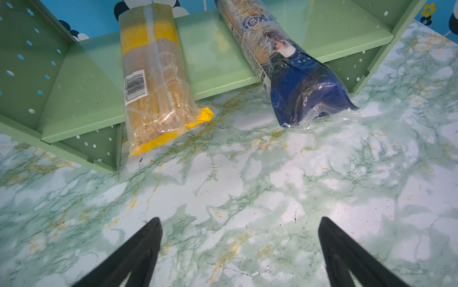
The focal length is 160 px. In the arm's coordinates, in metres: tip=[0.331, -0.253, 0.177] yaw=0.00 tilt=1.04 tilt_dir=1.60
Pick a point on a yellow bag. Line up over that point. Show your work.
Yellow bag: at (153, 82)
Going straight down, the gripper lands at: (244, 236)
Gap right in the image ≈ -0.084 m
Gap up in the image ≈ 0.121 m
Image right, in the arm's axes = (cos(yaw), sin(yaw)) = (cos(0.00), sin(0.00)) = (1.000, 0.000)
Image up, in the arm's axes = (-sin(yaw), cos(yaw)) = (0.000, 1.000)
Move = gap right × image right + gap up × image up = -0.084 × (1.000, 0.000) + 0.121 × (0.000, 1.000) = (-0.084, 0.121) m
Goal = tip + move = (0.331, -0.253) + (-0.084, 0.121) = (0.247, -0.132) m
Distance to move = √((-0.084)² + 0.121²) = 0.147 m
Lined up already (within 0.02 m)? 0.147 ≥ 0.02, so no
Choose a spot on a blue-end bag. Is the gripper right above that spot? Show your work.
Blue-end bag: at (297, 76)
Going straight down, the gripper lands at: (244, 236)
Gap right in the image ≈ 0.056 m
Gap up in the image ≈ 0.111 m
Image right, in the arm's axes = (cos(yaw), sin(yaw)) = (cos(0.00), sin(0.00)) = (1.000, 0.000)
Image up, in the arm's axes = (-sin(yaw), cos(yaw)) = (0.000, 1.000)
Move = gap right × image right + gap up × image up = 0.056 × (1.000, 0.000) + 0.111 × (0.000, 1.000) = (0.056, 0.111) m
Goal = tip + move = (0.331, -0.253) + (0.056, 0.111) = (0.387, -0.142) m
Distance to move = √(0.056² + 0.111²) = 0.124 m
Lined up (within 0.02 m)? 0.124 ≥ 0.02, so no
